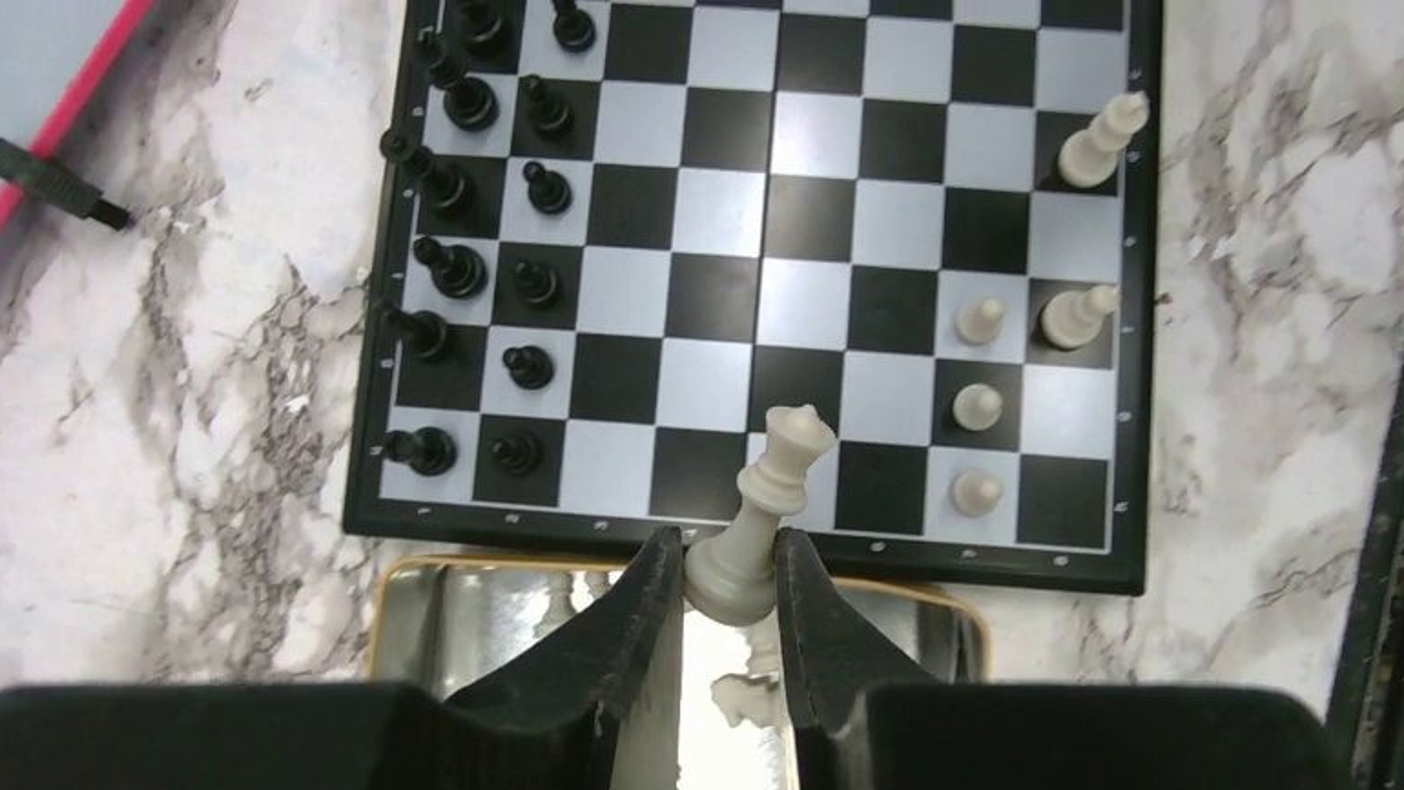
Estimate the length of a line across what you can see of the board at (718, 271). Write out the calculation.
Actual size ≈ 27.8 cm
Endpoints: (376, 250), (1151, 298)
Size in the image = √((1151 - 376)² + (298 - 250)²) = 776 px
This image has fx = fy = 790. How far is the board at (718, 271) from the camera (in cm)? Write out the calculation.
Distance = focal length · actual size / size in the image = 790 · 27.8 / 776 = 28.3 cm
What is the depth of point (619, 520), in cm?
27.5
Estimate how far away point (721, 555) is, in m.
0.137
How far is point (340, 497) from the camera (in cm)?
29.5
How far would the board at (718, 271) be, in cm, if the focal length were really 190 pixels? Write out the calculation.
Distance = focal length · actual size / size in the image = 190 · 27.8 / 776 = 6.8 cm
